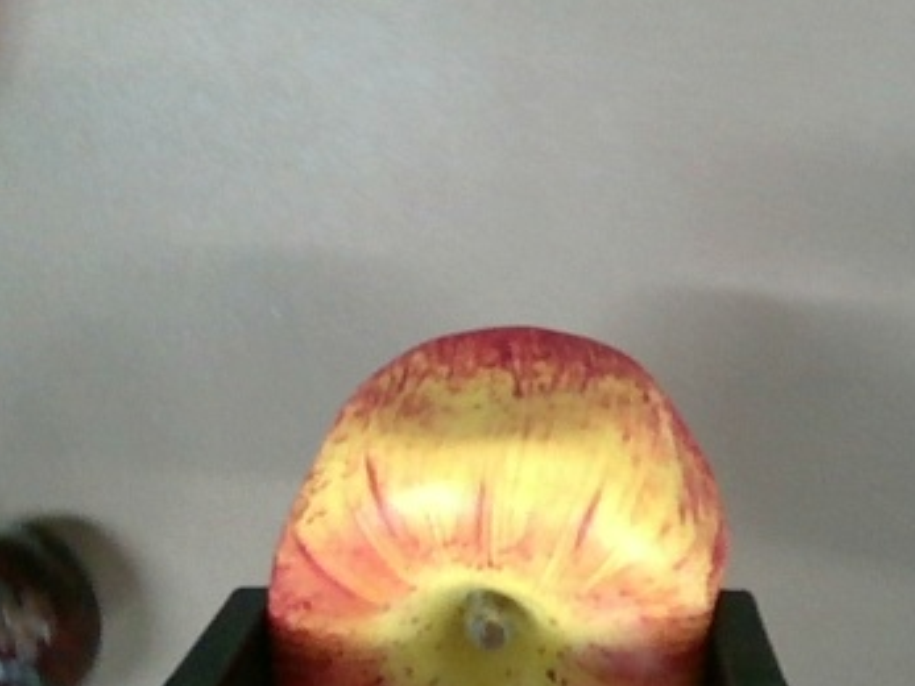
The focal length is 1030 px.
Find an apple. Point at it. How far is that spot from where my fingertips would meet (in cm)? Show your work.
Where the fingertips would meet: at (490, 669), depth ≈ 16.4 cm
Apple: at (497, 576), depth ≈ 13.0 cm
Ahead = object depth − fingertip depth = 13.0 − 16.4 = -3.4 cm
Right of the fingertips ≈ 0.3 cm
Down from the fingertips ≈ -2.5 cm
Total distance = √(ahead² + right² + down²) = √((-3.4)² + 0.3² + (-2.5)²) = 4.2 cm
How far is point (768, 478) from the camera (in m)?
0.296
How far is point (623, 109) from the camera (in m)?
0.288
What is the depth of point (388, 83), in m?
0.295
